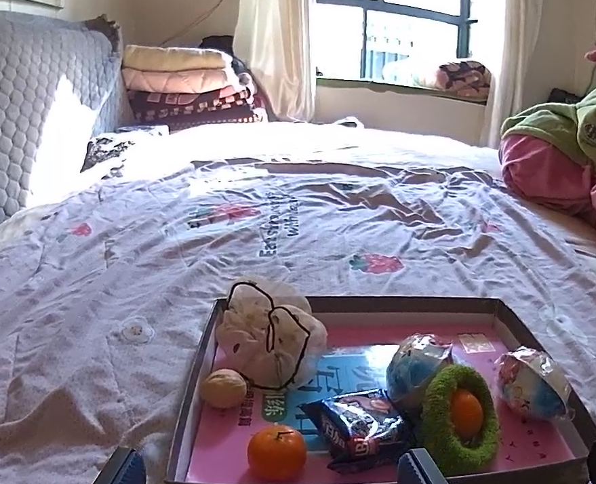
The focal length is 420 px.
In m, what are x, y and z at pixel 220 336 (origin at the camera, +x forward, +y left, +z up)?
(0.347, 0.067, -0.080)

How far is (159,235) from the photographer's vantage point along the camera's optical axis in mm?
599

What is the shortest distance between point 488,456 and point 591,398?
0.178m

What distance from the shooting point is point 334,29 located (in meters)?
3.239

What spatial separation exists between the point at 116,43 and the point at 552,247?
5.965 feet

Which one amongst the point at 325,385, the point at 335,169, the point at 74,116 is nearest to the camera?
the point at 325,385

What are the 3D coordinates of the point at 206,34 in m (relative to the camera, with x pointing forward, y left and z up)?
(2.517, 0.568, 1.417)

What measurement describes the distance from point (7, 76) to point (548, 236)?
126.5 cm

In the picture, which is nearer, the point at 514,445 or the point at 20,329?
the point at 514,445

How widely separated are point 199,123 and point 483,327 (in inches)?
69.09

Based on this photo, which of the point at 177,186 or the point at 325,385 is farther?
the point at 177,186

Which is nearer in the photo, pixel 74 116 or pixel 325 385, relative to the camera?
pixel 325 385

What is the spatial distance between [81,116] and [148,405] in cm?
125.1

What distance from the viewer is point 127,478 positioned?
0.087 m

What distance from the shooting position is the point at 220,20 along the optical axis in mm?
2494

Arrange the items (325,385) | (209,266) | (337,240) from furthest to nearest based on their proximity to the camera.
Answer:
(337,240) → (209,266) → (325,385)

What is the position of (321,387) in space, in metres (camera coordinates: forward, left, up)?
(0.325, -0.020, -0.117)

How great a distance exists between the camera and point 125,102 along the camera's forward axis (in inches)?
67.30

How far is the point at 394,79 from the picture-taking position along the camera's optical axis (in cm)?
344.1

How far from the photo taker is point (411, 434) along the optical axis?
0.251m

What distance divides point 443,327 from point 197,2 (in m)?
2.770

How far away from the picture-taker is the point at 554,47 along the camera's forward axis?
2640 mm

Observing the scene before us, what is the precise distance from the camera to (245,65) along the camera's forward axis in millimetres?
2472
